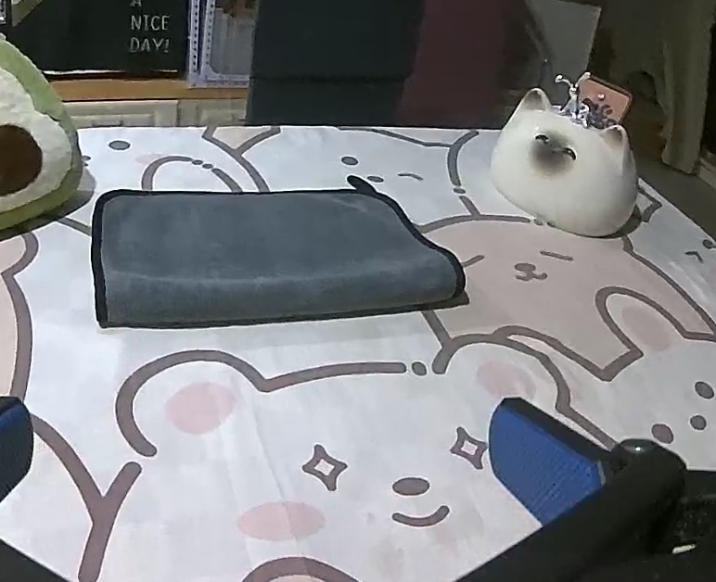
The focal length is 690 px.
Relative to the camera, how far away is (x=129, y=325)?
0.492 metres

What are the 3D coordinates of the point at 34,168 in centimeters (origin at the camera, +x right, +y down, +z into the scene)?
(-27.8, -10.5, 54.7)

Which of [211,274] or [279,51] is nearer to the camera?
[211,274]

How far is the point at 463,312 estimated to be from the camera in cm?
58.0

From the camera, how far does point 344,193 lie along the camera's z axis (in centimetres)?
69.8

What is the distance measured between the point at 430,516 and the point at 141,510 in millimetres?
171

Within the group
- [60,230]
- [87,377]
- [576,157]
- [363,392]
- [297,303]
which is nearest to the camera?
[87,377]

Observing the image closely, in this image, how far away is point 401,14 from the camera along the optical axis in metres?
1.416

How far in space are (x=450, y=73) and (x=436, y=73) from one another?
0.187 ft

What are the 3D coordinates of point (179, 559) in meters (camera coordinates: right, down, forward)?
(-0.093, 0.148, 0.350)

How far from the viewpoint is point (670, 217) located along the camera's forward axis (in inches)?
31.85

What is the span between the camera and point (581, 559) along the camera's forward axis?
74 mm

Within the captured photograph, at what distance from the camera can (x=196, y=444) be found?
418 millimetres

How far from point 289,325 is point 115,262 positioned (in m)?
0.148

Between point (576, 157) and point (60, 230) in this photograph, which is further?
point (576, 157)

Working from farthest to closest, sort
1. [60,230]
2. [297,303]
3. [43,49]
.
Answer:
[43,49] → [60,230] → [297,303]

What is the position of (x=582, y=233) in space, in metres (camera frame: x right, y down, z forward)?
(0.246, -0.059, 0.726)

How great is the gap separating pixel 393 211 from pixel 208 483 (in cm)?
35.9

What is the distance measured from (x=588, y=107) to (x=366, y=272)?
33.6 centimetres

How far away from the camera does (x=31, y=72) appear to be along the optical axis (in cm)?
56.0

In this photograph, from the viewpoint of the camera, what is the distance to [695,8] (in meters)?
2.715

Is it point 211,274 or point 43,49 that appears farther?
point 43,49

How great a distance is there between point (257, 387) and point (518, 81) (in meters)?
2.397
